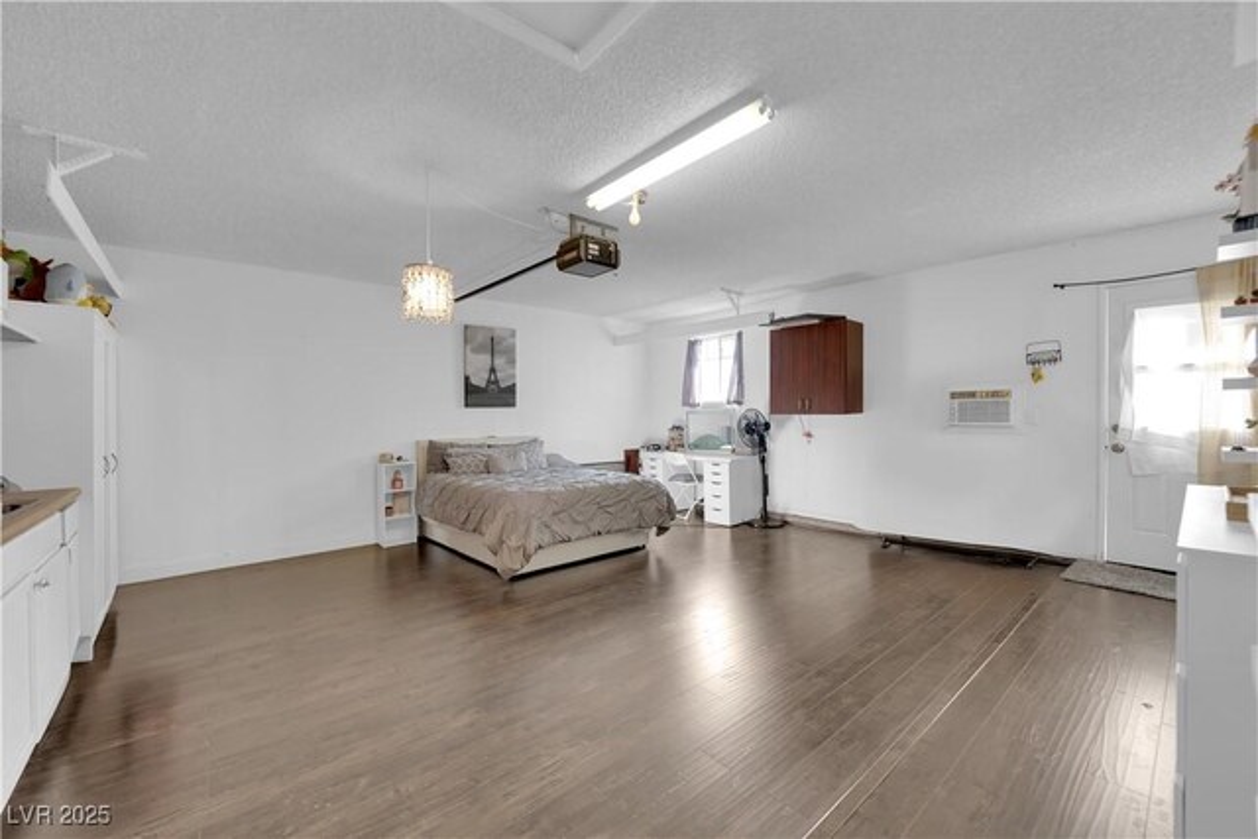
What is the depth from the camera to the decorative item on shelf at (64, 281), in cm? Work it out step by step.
Opposite edges: (44, 286), (91, 286)
True span across the line of sight: about 27.4 cm
Apparent span = 91 - 44 = 47 px
Focal length: about 510 px
Depth = focal length * true span / apparent span = 510 * 27.4 / 47 = 297.3 cm
